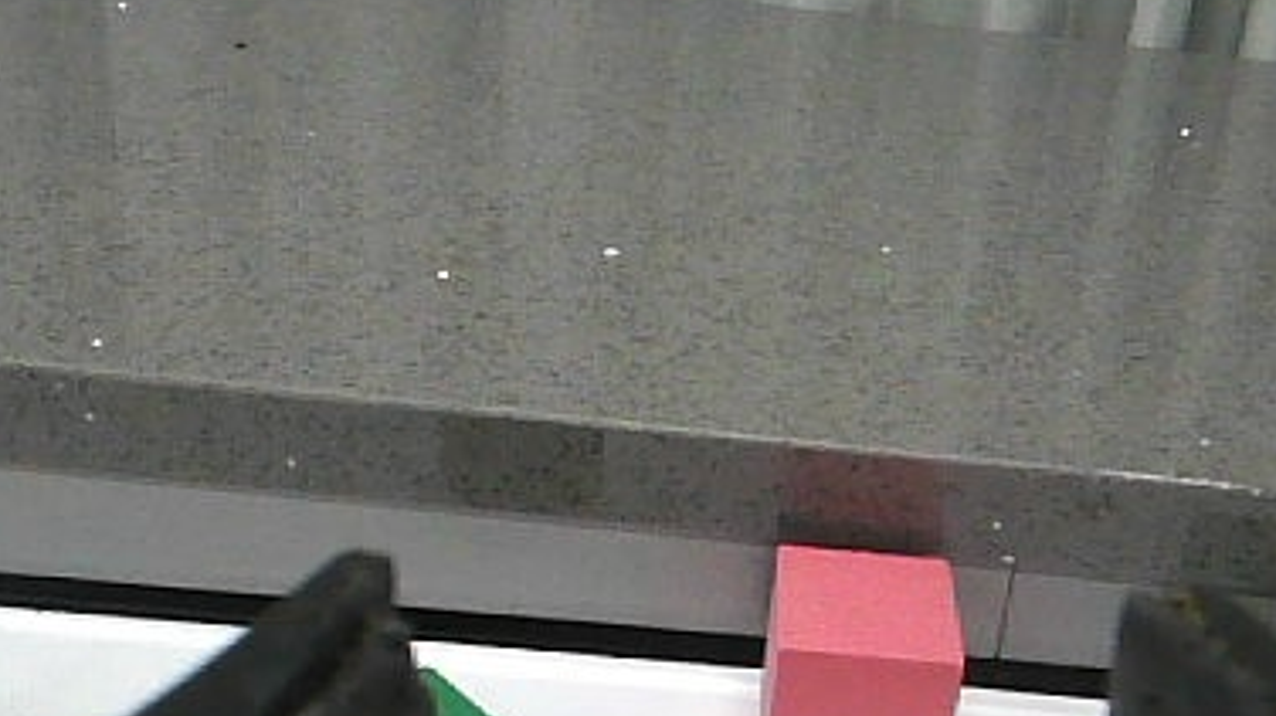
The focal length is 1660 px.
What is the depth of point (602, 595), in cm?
60.1
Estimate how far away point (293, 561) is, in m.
0.595
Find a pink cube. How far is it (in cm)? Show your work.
Location: (860, 683)
Edge pixels: (768, 672), (958, 688)
Size in pixels = √((958 − 768)² + (688 − 672)²) = 191 px
Real size ≈ 6.0 cm
Distance from the camera = focal length × real size / size in pixels = 1660 × 6.0 / 191 = 52.1 cm
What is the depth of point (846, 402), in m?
0.603
